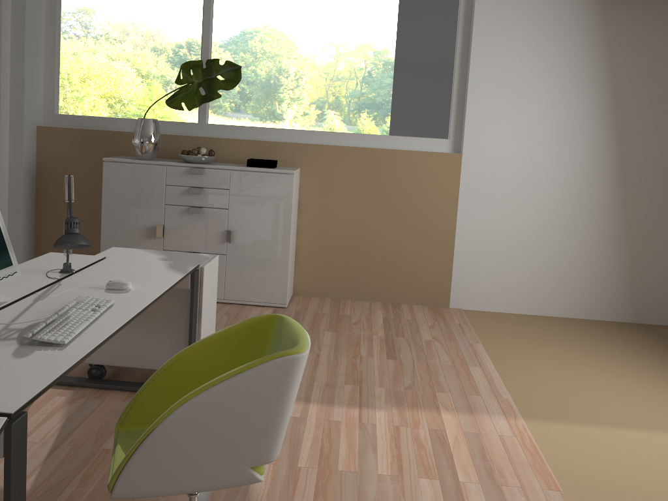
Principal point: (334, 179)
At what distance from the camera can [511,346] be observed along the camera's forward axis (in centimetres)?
404

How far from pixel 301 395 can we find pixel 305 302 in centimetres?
166

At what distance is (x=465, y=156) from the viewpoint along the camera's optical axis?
15.5ft

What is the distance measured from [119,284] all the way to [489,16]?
355 cm

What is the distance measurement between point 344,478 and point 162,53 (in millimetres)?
3750

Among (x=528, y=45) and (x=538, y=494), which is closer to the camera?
(x=538, y=494)

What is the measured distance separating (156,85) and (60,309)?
126 inches

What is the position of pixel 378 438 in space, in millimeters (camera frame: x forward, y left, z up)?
(2711, -208, -1221)

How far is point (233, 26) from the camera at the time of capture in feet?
15.9

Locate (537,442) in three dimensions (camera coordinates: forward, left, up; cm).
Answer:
(276, -98, -127)

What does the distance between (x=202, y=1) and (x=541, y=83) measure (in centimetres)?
290

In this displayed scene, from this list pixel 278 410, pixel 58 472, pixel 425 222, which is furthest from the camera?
pixel 425 222

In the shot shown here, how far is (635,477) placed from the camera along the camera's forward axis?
8.29 ft

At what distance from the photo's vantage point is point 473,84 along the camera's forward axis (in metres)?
4.69

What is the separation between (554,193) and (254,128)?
256cm

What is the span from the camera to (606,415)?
310cm

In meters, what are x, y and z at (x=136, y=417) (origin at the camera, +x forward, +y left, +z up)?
(1.83, 0.63, -0.76)

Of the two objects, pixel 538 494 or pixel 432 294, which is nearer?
pixel 538 494

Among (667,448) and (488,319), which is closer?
(667,448)

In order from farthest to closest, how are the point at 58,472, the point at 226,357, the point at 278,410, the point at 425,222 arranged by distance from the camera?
the point at 425,222 → the point at 58,472 → the point at 226,357 → the point at 278,410

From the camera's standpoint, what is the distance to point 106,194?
454cm

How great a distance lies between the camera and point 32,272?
2.63 meters

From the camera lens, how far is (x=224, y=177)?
4481 mm
